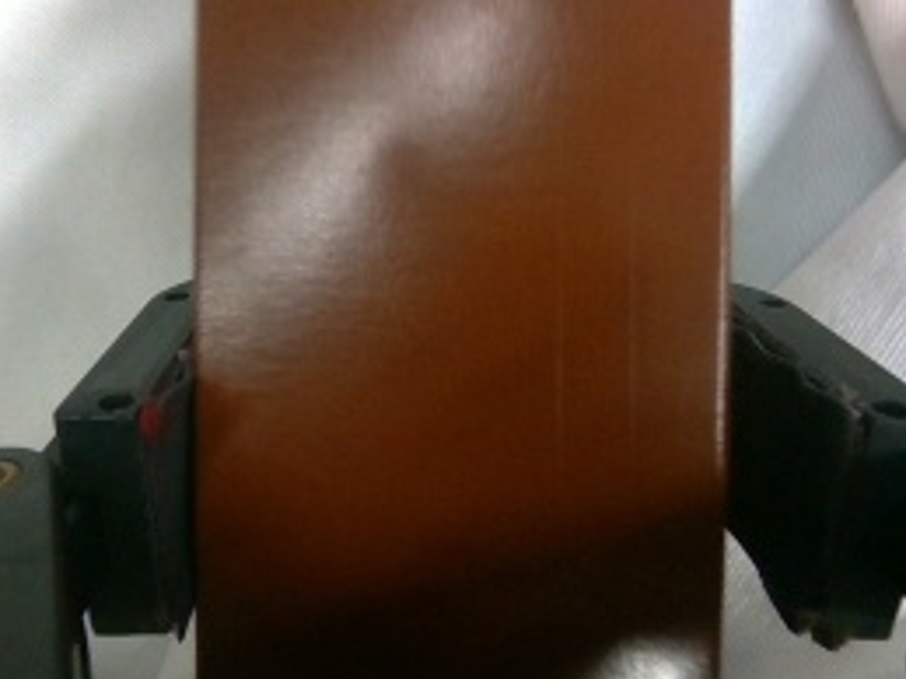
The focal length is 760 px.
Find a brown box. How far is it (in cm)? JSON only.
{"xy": [459, 239], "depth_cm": 7.6}
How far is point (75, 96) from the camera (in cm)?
13.0
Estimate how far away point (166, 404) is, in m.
0.073
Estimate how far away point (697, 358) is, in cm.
7.6
